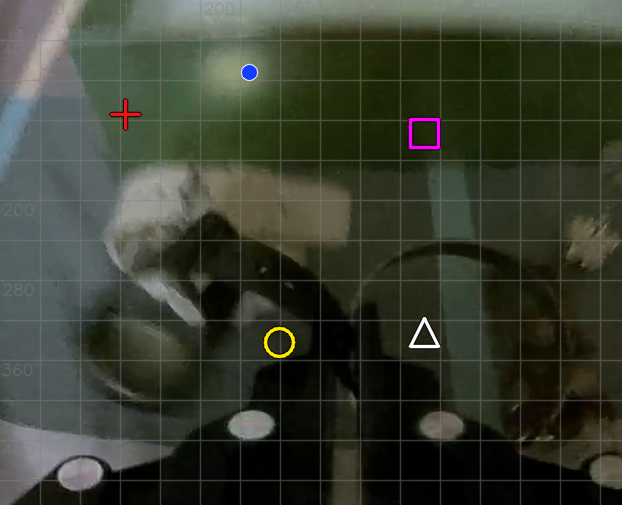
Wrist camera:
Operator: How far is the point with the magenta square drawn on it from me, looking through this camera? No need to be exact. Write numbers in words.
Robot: eight inches
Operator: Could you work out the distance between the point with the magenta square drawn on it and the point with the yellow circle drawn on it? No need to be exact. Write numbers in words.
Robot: four inches
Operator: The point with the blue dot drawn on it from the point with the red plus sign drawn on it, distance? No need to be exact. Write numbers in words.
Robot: two inches
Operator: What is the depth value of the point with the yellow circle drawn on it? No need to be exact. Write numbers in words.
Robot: seven inches
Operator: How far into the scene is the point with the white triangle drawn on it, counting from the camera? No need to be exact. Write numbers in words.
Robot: seven inches
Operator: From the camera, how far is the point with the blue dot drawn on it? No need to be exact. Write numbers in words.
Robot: seven inches
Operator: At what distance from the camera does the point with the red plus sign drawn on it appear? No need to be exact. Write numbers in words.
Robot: seven inches
